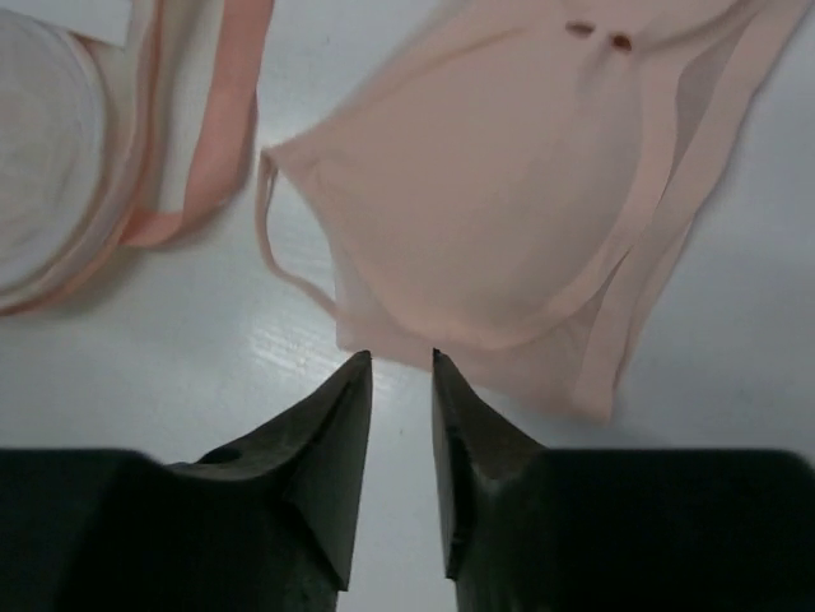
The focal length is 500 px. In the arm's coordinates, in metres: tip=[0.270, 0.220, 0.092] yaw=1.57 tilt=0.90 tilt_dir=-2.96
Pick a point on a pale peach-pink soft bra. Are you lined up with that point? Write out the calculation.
Pale peach-pink soft bra: pixel (507, 188)
Spot straight below the gripper: (445, 345)
Error right in the image ≈ 0.027 m
Error up in the image ≈ 0.069 m
Image right, in the arm's axes = (cos(yaw), sin(yaw)) = (cos(1.57), sin(1.57)) = (0.001, 1.000)
Image up, in the arm's axes = (-sin(yaw), cos(yaw)) = (-1.000, 0.001)
Move = error right * image right + error up * image up = 0.027 * (0.001, 1.000) + 0.069 * (-1.000, 0.001) = (-0.069, 0.027) m
Goal = tip + move = (0.270, 0.220) + (-0.069, 0.027) = (0.201, 0.247) m
Distance to move = sqrt((-0.069)^2 + 0.027^2) = 0.074 m
Lined up (within 0.02 m)? 0.074 >= 0.02, so no
